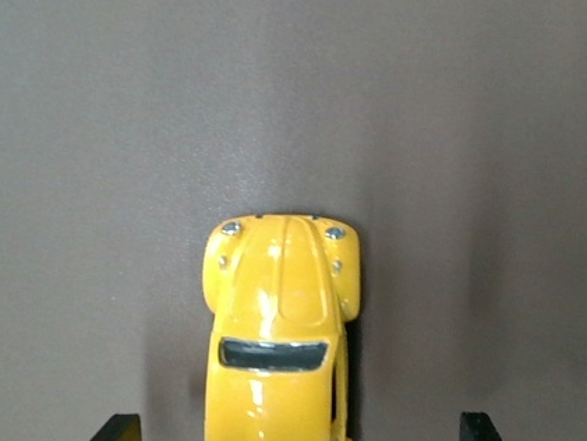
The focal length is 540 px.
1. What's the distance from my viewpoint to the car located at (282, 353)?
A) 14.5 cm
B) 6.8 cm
A)
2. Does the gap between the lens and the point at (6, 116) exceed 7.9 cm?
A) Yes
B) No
A)
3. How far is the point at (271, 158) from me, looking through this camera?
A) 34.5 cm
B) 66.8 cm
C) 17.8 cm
C)
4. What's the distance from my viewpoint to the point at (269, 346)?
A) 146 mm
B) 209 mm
A)
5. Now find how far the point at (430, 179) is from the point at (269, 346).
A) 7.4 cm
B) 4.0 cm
A)
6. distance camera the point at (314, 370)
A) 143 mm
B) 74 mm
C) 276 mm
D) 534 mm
A)
